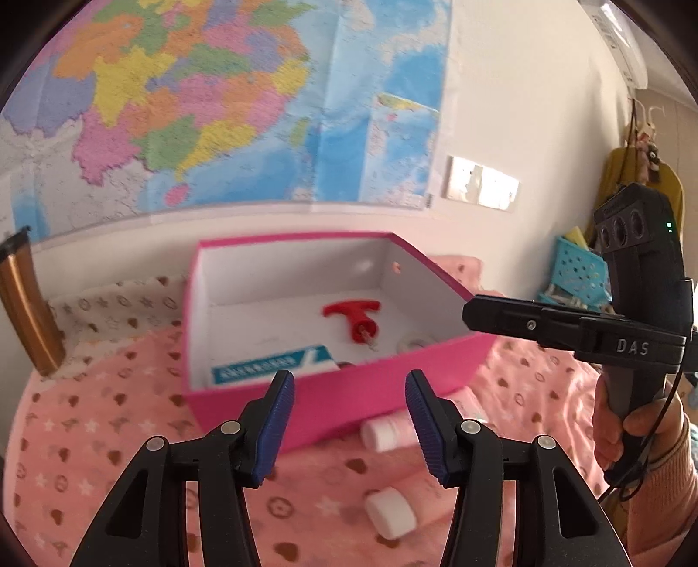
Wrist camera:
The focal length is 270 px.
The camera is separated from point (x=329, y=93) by 28.9 centimeters.
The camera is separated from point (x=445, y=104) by 35.1 centimeters.
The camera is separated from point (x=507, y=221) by 56.0 centimeters.
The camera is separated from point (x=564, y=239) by 66.6 centimeters.
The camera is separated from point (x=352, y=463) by 21.4 centimeters.
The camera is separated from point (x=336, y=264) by 40.9 centimeters.
